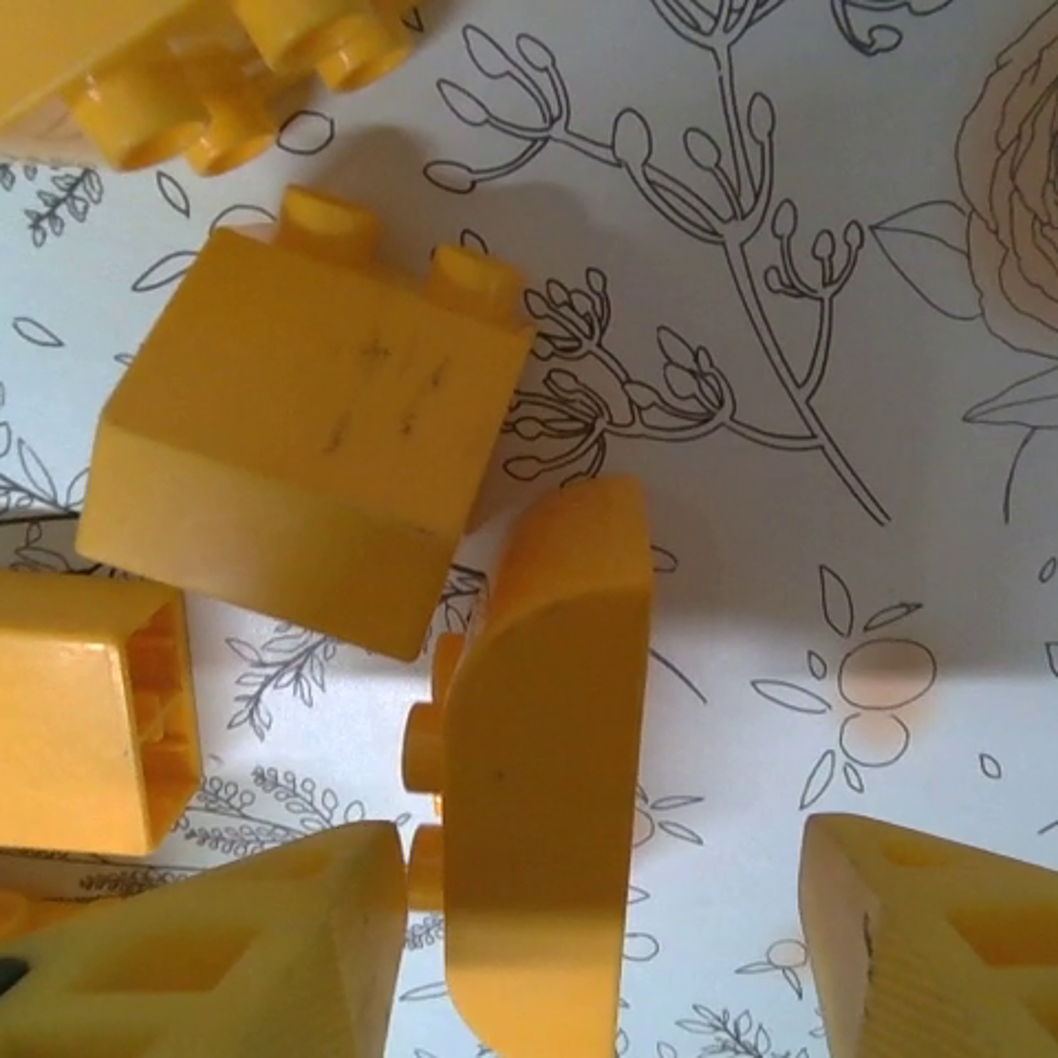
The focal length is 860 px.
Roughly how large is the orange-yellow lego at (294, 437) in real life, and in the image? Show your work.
Real span ≈ 4.1 cm
Endpoints: (236, 602), (374, 216)
Span in the image = sqrt((374 - 236)^2 + (602 - 216)^2) = 410 px
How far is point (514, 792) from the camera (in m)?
0.083
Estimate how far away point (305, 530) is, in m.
0.074
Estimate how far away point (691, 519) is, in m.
0.106
